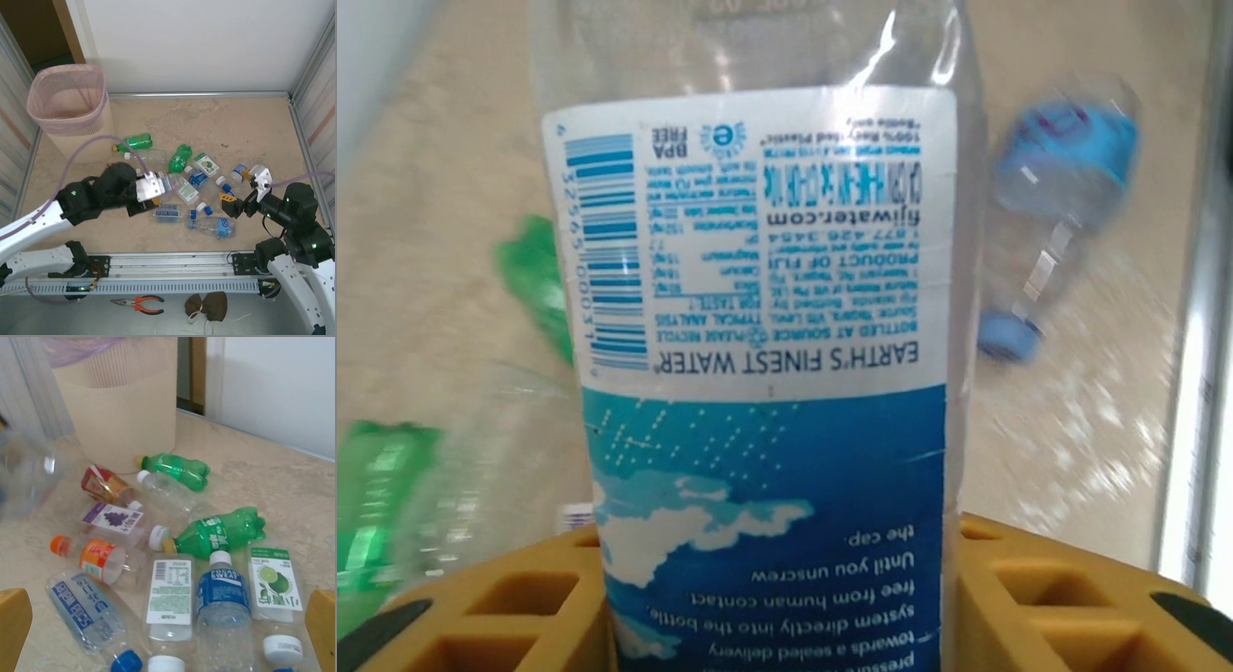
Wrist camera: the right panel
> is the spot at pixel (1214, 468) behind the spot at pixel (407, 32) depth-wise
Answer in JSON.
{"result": false}
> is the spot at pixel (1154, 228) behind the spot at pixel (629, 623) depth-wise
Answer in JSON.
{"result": true}
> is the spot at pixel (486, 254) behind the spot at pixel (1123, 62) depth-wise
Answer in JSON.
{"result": true}
